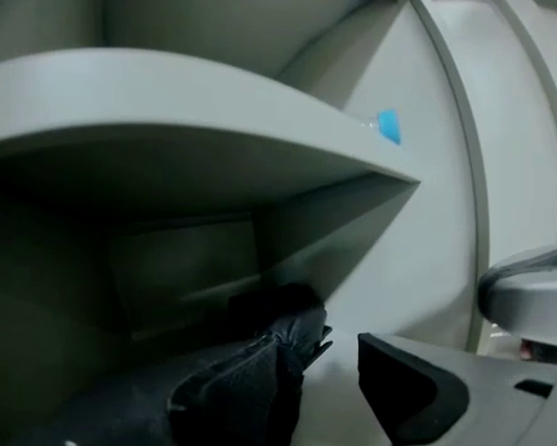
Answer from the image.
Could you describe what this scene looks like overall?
The view looks into a pale grey shelving unit or cabinet with a curved-edged shelf and a dark, shadowed space. A crumpled black item lies in the shadowed space, and a small clear object with a blue part is visible beside the shelf's edge. Parts of a grey and black device show along the right side and bottom.
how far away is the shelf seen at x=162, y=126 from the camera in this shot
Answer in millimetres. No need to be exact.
40
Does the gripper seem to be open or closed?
It looks open, though it's only partly visible.
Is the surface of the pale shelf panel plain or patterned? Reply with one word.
Plain
